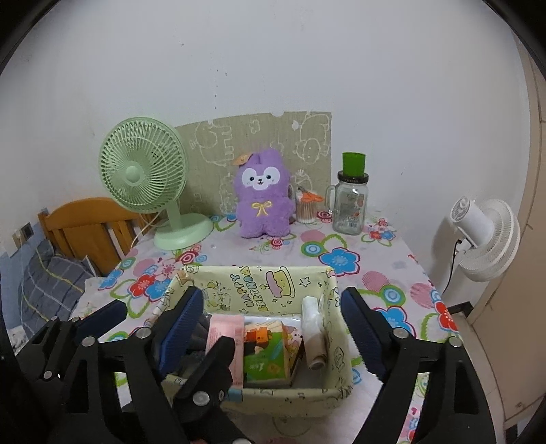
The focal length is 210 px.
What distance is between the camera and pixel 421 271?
339mm

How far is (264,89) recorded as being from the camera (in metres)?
0.45

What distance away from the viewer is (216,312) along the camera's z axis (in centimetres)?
28.8

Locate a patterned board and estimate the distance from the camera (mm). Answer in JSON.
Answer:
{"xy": [307, 140], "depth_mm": 510}

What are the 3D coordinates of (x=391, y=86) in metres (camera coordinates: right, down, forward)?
(0.331, -0.406, 0.401)

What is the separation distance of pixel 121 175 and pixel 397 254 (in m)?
0.60

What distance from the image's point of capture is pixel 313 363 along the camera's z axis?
0.568 feet

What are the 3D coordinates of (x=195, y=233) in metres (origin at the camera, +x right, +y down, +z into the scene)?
(-0.190, -0.002, 0.506)

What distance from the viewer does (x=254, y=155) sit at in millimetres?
511

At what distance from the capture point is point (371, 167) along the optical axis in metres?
0.53

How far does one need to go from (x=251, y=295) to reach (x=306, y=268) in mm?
80

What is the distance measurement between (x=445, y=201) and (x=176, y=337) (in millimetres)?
823

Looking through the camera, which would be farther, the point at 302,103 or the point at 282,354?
the point at 302,103

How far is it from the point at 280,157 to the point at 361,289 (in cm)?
36.8

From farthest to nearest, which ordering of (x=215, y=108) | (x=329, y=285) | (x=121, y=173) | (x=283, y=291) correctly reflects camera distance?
(x=215, y=108)
(x=121, y=173)
(x=283, y=291)
(x=329, y=285)

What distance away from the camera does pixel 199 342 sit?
19.3 cm

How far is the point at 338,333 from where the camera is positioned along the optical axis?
6.53 inches

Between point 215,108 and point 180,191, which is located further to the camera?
point 215,108
